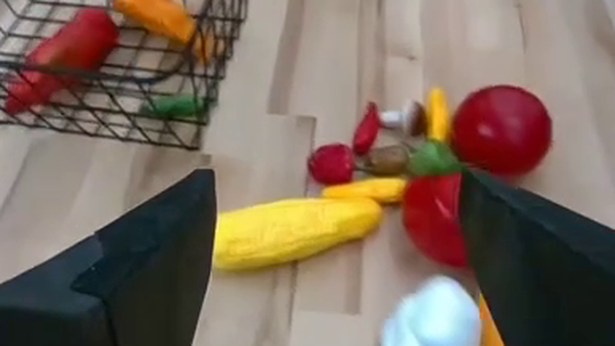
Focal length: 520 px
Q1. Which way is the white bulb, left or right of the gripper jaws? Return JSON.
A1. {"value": "right"}

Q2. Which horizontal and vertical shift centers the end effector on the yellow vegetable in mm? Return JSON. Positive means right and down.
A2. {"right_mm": -11, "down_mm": 138}

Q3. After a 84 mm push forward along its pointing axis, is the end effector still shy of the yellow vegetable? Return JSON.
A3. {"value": true}

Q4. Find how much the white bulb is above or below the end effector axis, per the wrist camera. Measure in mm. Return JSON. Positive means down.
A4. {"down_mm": 150}

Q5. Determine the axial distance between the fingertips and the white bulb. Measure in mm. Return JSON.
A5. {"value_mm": 117}

